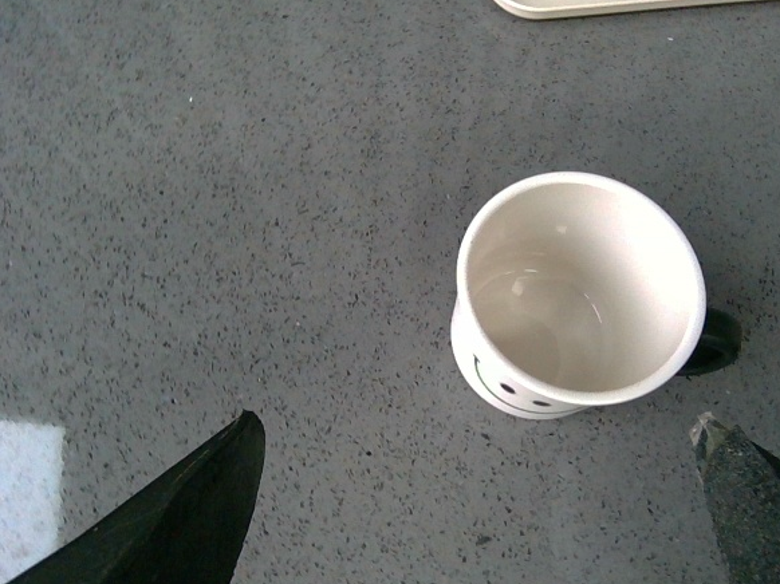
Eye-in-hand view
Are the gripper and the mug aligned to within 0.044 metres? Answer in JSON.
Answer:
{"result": false}
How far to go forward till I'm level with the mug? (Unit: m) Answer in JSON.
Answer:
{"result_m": 0.166}
